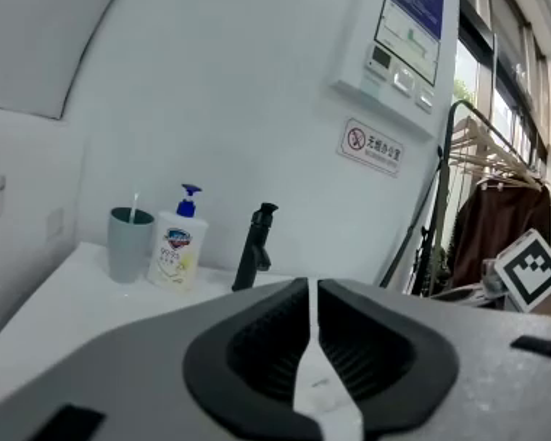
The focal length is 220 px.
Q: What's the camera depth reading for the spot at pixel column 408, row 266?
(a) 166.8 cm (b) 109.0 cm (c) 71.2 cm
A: c
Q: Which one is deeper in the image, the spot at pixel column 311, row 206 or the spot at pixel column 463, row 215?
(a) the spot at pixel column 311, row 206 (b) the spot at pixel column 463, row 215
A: b
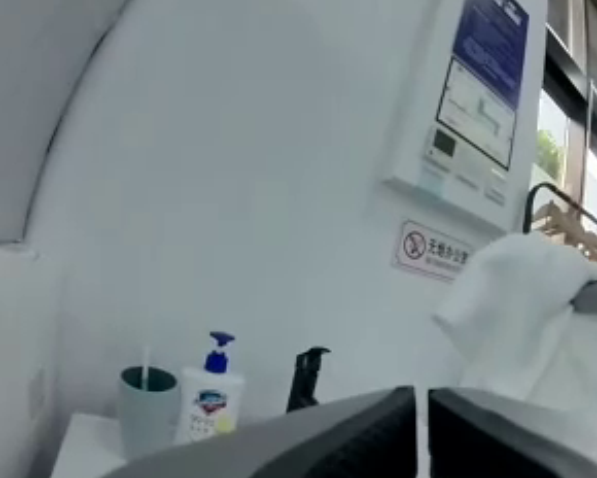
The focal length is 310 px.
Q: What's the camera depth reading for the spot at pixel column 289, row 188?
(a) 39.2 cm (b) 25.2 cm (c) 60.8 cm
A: c
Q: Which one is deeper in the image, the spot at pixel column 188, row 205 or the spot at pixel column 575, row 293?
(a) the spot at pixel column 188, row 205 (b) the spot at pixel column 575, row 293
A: a
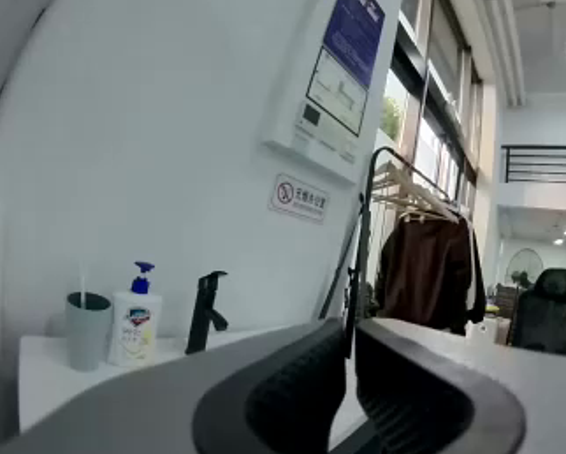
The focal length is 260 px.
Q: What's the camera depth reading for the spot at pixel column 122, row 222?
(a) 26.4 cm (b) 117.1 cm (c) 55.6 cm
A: c
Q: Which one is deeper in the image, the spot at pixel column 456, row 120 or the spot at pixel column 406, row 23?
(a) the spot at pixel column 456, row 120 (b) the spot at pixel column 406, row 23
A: a
